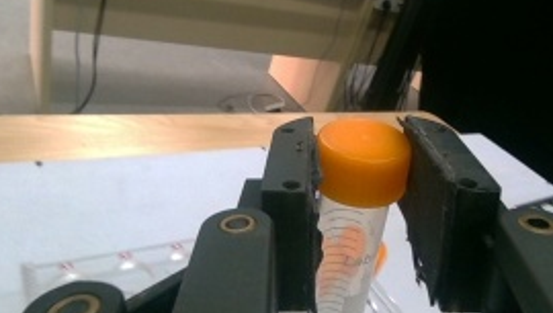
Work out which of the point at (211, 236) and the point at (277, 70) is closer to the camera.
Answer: the point at (211, 236)
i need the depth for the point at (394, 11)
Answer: ~184cm
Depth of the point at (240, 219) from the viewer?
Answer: ~7cm
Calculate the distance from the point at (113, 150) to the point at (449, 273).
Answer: ~39cm
